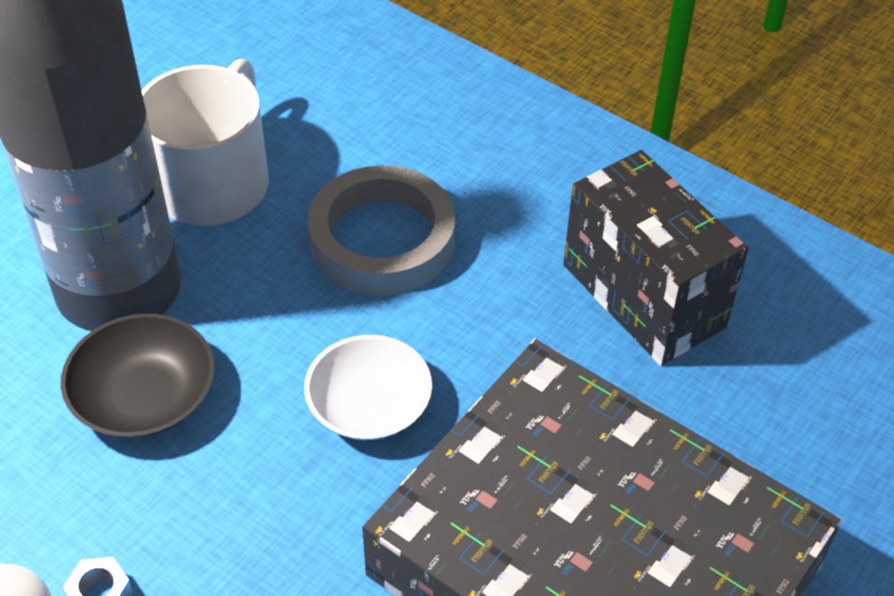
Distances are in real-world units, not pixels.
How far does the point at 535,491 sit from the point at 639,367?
0.539 ft

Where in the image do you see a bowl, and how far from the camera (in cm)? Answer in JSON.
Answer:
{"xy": [137, 375], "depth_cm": 88.8}

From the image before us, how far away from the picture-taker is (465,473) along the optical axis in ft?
2.557

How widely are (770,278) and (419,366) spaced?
26.4 cm

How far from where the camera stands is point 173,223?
0.981 metres

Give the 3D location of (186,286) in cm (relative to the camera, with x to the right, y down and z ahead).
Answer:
(-18.1, -0.8, 94.3)

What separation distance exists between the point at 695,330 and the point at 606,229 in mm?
90

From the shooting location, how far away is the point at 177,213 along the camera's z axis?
3.201 ft

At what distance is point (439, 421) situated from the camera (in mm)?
873

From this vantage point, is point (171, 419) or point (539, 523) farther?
point (171, 419)

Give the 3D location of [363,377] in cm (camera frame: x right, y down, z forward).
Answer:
(-5.5, 5.2, 88.9)

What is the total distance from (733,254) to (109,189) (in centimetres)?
38.9

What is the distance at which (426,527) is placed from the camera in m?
0.757

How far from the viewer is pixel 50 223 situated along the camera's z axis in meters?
0.836

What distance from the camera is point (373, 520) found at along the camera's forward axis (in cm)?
75.9

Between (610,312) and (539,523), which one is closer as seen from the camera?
(539,523)

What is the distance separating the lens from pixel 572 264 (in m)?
0.946

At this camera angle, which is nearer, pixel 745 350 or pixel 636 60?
pixel 745 350
